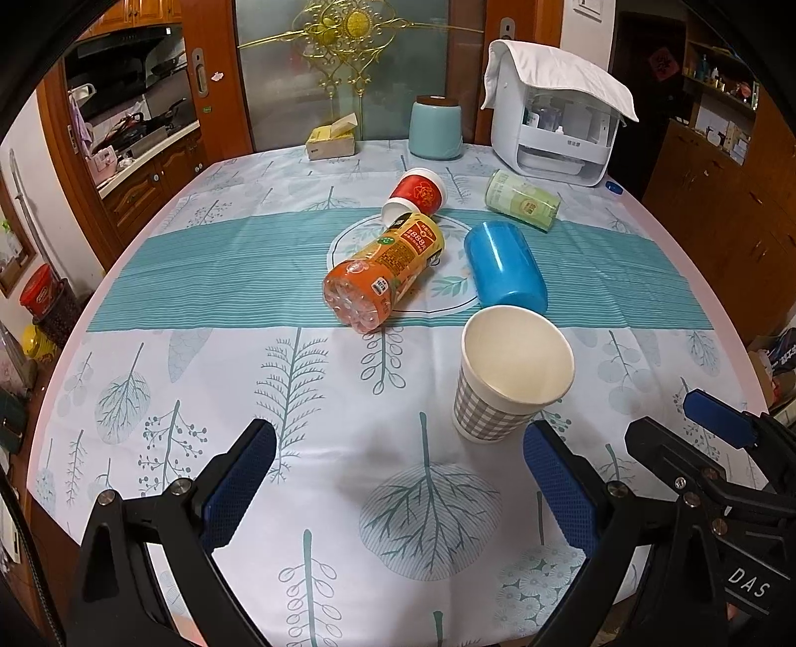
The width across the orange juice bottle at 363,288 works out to 53 mm.
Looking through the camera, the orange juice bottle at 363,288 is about 236 mm away.
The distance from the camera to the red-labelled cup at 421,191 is 344 mm.
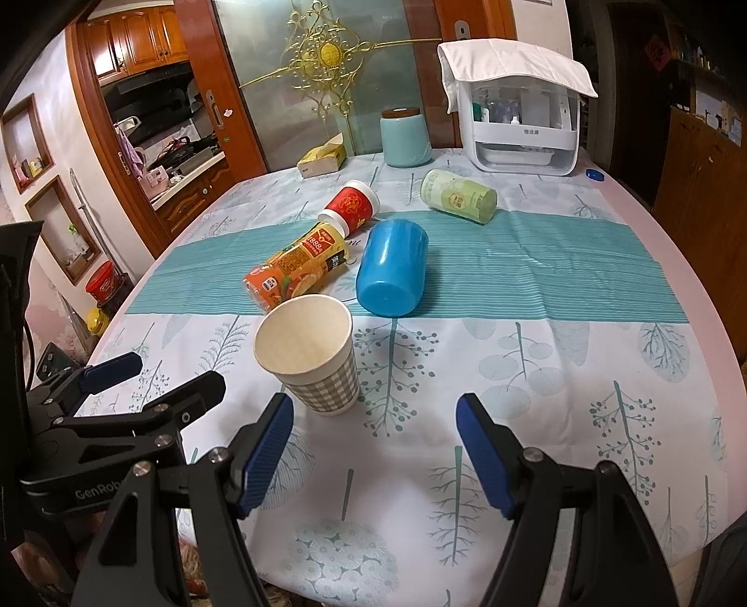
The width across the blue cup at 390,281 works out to 65 mm.
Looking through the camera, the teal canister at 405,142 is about 530 mm away.
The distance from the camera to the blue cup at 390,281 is 260 mm.
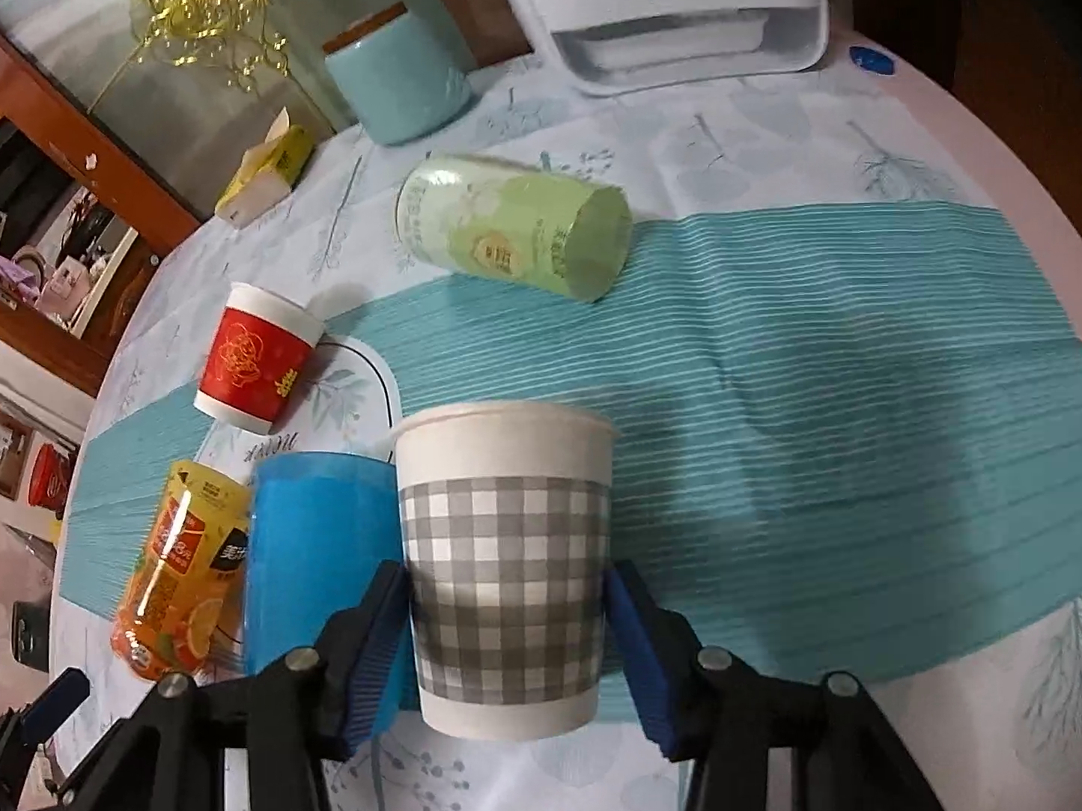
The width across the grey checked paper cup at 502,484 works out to 49 mm.
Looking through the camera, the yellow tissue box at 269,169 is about 391 mm away.
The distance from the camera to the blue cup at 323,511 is 148 mm.
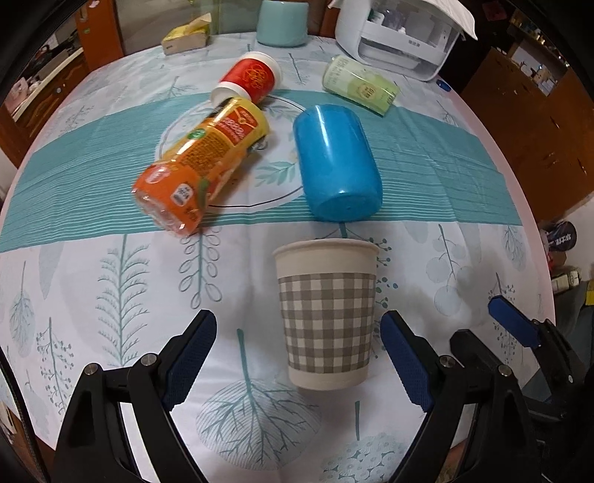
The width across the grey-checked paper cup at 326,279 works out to 54 mm.
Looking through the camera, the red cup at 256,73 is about 200 mm away.
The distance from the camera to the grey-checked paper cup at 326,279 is 119 mm.
